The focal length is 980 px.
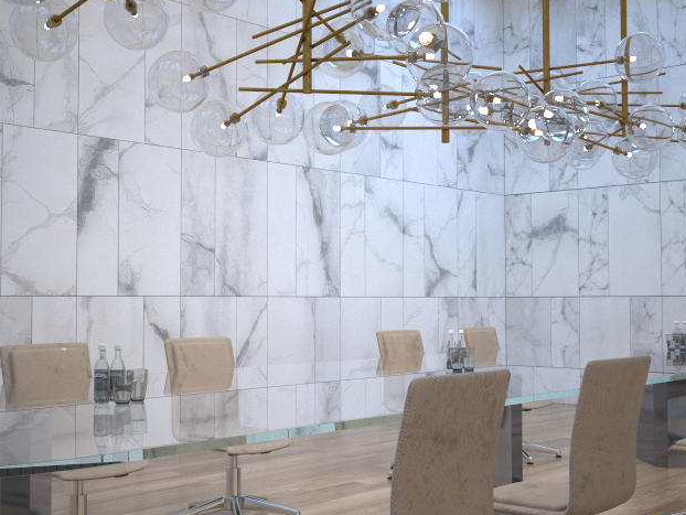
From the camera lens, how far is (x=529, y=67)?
38.8 ft

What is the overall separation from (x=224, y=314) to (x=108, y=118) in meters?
1.98

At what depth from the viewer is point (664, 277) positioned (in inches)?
417

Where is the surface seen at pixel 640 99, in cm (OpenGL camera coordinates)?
(331, 176, -1086)

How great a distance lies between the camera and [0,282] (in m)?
7.07

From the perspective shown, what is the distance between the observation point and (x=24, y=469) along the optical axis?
7.32 feet

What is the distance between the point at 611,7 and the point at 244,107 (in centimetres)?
480

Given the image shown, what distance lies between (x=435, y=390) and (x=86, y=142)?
5538mm

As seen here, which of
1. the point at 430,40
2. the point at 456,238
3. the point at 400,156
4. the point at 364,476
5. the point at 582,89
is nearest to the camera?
the point at 430,40

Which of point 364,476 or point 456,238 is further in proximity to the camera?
point 456,238

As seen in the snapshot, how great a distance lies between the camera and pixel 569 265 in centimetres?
1138

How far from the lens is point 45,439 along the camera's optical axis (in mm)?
2639

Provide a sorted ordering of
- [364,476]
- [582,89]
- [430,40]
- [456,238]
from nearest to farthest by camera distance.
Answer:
[430,40]
[582,89]
[364,476]
[456,238]

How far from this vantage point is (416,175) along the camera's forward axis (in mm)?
10714

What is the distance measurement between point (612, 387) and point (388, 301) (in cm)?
677

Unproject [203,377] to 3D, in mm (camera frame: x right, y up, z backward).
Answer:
(-678, -584, -4761)

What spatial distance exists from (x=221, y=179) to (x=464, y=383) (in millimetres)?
6077

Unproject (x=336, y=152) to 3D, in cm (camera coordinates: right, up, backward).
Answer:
(-3, 55, -511)

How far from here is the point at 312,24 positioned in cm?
440

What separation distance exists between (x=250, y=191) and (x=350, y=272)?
60.1 inches

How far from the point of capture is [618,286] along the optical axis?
1096 centimetres

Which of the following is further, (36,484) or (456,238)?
(456,238)

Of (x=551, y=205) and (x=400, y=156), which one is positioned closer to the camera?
(x=400, y=156)
